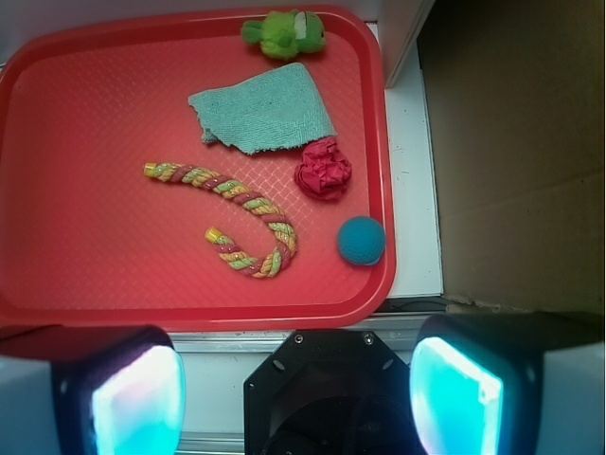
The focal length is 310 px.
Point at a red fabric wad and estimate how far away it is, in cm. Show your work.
Location: (324, 169)
Opposite edges: (307, 146), (338, 198)
Span in the image = √((338 - 307)² + (198 - 146)²) = 61 px
Real span ≈ 5.5 cm
Depth = focal length · real span / span in the image = 310 · 5.5 / 61 = 28.0 cm
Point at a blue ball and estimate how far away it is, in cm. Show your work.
Location: (363, 240)
Opposite edges: (361, 216), (361, 265)
Span in the image = 265 - 216 = 49 px
Real span ≈ 4.4 cm
Depth = focal length · real span / span in the image = 310 · 4.4 / 49 = 27.8 cm
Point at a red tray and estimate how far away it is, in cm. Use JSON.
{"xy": [86, 190], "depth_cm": 30.8}
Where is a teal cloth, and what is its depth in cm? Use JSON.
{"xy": [265, 108], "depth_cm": 30.3}
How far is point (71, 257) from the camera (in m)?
0.302
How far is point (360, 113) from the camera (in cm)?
31.1
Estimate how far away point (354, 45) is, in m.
0.316
